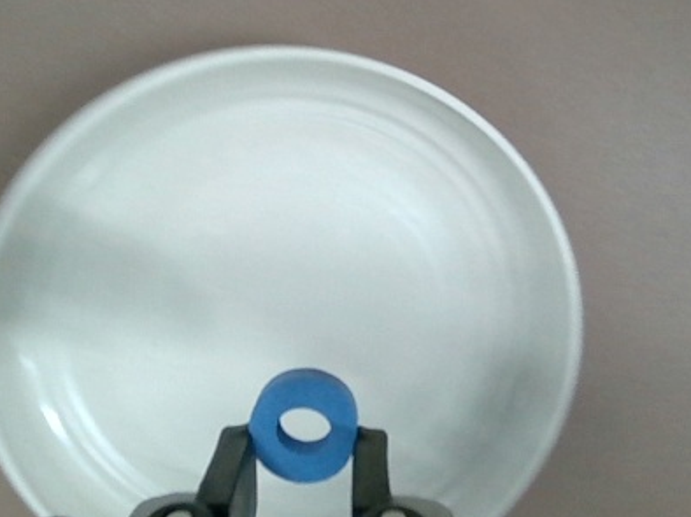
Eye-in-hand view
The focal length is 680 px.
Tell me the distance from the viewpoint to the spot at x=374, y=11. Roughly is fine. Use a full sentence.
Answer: In this image, the depth of the spot at x=374, y=11 is roughly 9 in.
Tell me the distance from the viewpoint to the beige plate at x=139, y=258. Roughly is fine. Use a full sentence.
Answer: In this image, the depth of the beige plate at x=139, y=258 is roughly 9 in.
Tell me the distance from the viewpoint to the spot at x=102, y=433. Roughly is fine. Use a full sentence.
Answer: In this image, the depth of the spot at x=102, y=433 is roughly 10 in.
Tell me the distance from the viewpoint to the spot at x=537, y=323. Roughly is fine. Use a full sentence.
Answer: In this image, the depth of the spot at x=537, y=323 is roughly 9 in.
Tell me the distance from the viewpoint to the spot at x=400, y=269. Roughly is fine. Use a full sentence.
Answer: In this image, the depth of the spot at x=400, y=269 is roughly 10 in.
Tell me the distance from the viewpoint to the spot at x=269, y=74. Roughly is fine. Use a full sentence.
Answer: In this image, the depth of the spot at x=269, y=74 is roughly 8 in.
